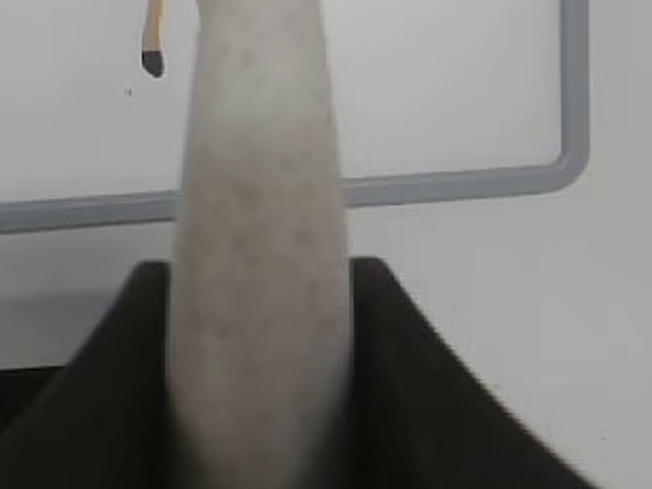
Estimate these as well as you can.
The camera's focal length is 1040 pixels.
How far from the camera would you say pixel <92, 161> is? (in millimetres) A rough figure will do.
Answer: 266
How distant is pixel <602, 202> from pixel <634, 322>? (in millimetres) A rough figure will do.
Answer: 36
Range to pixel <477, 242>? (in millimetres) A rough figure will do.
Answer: 289
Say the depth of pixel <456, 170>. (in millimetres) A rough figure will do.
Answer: 280
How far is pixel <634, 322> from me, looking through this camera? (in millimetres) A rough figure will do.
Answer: 300
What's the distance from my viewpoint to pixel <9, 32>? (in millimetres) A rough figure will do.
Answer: 256
